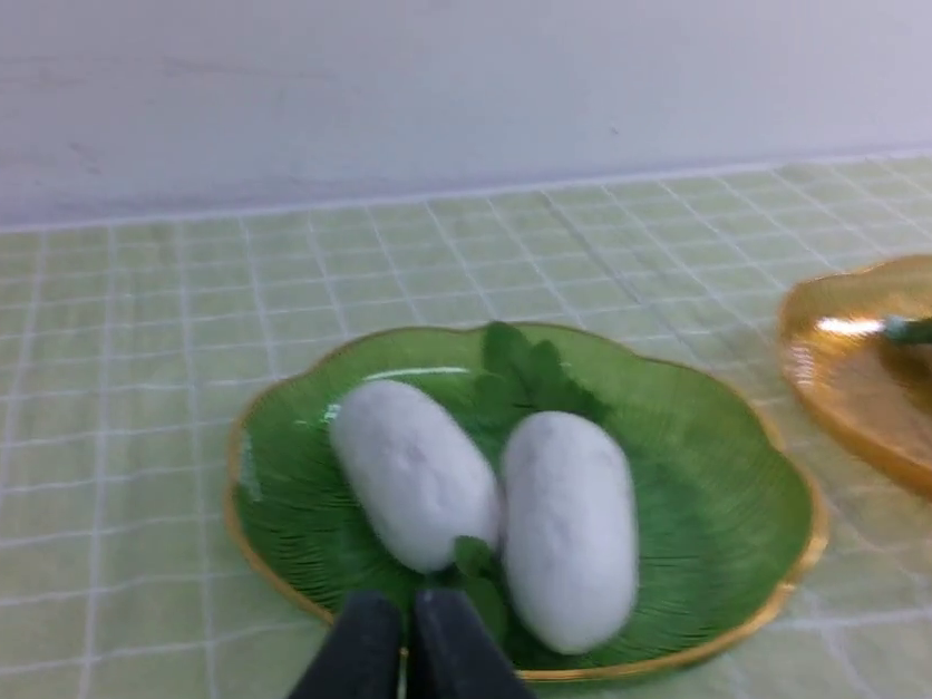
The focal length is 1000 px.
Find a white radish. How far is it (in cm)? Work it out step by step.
Position in the image: (419, 475)
Endpoints: (360, 502), (473, 442)
Size in pixels = √((473 − 360)² + (502 − 442)²) = 128 px
True size ≈ 5.4 cm
Depth = focal length × true size / size in pixels = 1000 × 5.4 / 128 = 42.2 cm
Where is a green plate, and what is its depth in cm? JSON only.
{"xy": [727, 500], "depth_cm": 45.2}
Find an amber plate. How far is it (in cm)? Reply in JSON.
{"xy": [881, 391], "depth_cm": 54.6}
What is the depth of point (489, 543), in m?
0.39
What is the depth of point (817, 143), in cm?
83.4
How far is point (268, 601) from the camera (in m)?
0.42
